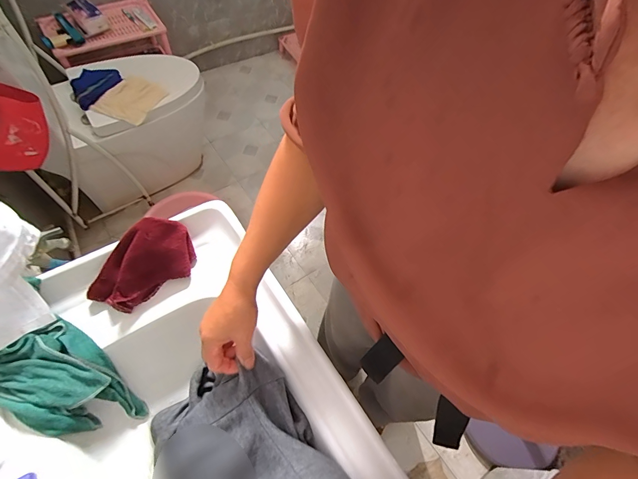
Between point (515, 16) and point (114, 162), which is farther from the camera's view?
point (114, 162)

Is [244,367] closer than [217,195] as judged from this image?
Yes

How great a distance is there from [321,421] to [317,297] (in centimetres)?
91.6

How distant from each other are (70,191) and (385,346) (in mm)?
1492

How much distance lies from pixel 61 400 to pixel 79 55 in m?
1.51

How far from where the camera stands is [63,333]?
49.5 cm

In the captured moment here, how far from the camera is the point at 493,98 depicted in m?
0.17

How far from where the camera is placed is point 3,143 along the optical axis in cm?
93.9

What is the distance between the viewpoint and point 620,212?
0.14m

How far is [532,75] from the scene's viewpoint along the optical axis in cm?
15.4

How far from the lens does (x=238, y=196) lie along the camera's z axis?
1.65 meters

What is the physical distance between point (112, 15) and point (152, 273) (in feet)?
5.16

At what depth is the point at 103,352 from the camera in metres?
0.51

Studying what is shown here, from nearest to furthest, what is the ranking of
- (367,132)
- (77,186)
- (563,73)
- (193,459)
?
(563,73) < (367,132) < (193,459) < (77,186)

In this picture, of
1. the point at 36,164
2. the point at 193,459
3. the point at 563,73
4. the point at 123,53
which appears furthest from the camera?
the point at 123,53

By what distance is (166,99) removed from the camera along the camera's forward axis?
4.172ft

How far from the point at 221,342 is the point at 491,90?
40.4 centimetres

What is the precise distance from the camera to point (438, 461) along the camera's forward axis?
3.620 feet

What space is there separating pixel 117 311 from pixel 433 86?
1.778 feet

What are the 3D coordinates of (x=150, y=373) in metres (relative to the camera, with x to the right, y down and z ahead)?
(-0.271, 0.215, 0.548)

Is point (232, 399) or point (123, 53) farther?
point (123, 53)

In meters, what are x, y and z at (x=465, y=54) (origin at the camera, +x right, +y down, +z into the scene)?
(0.074, -0.094, 0.173)

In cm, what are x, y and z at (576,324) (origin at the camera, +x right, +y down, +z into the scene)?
(13.4, 4.5, 17.8)
